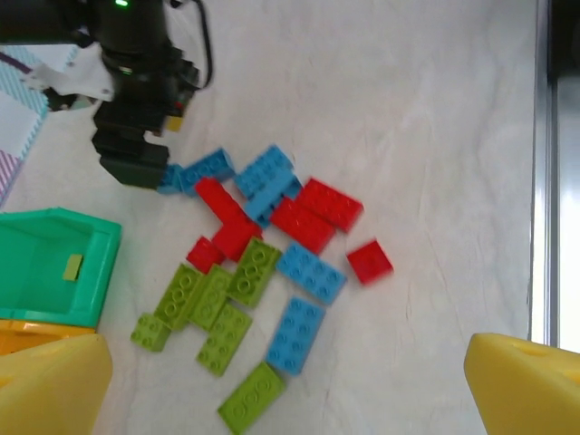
The red lego at x=369, y=262 lies, in relation to the blue brick at x=216, y=165, on the right side of it in the image.
The way the square blue lego at x=293, y=342 must go, vertically in the frame, to land at the blue brick at x=216, y=165 is up.
The vertical direction in the picture that takes the red lego at x=369, y=262 to the blue brick at x=216, y=165 is up.
